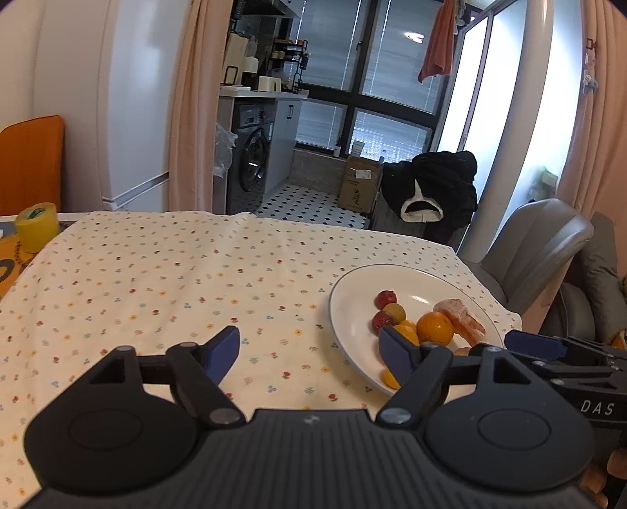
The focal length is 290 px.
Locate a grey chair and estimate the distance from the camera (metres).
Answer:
[537,251], 0.864 metres

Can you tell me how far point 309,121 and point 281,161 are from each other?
577 millimetres

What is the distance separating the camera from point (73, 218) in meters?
0.384

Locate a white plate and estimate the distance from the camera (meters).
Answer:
(353, 298), 0.321 meters

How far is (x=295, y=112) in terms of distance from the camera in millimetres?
2331

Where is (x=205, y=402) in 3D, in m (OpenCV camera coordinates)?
(-0.026, 0.035, 0.063)

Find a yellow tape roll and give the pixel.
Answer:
(37, 226)

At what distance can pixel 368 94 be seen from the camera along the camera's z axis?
2342 millimetres

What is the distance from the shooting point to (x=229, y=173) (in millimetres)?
1549

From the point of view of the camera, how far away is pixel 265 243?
42.7cm

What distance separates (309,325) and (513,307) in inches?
36.74

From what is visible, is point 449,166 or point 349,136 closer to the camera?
point 449,166

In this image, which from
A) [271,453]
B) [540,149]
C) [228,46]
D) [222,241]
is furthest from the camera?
[228,46]

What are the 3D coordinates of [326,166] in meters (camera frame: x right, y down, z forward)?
(0.150, -0.902, 2.665)

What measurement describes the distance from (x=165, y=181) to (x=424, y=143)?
2.318m

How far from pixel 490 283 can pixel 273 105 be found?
5.685 feet

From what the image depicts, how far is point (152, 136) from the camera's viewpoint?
2.857ft

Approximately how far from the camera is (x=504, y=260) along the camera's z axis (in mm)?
1052

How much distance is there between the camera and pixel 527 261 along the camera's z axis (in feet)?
2.987

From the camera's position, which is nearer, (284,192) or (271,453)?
(271,453)
